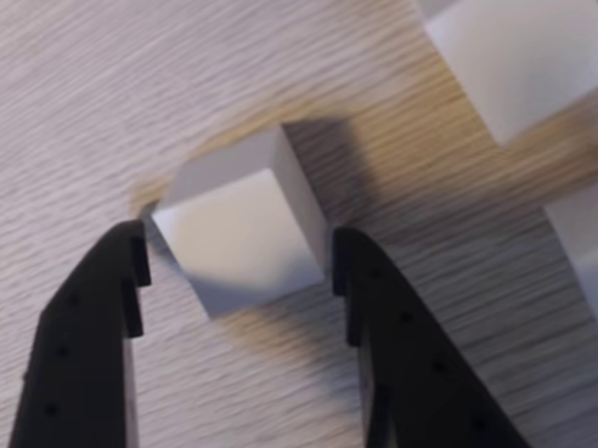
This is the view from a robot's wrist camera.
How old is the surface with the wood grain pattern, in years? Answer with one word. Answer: Unknown
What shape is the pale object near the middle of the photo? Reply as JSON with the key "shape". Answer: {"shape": "cube"}
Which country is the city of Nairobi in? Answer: Kenya
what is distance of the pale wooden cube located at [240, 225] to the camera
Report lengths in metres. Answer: 0.094 metres
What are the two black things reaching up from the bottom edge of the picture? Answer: Gripper fingers
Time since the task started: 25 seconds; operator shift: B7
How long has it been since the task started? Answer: It has been 25 seconds since the task started.
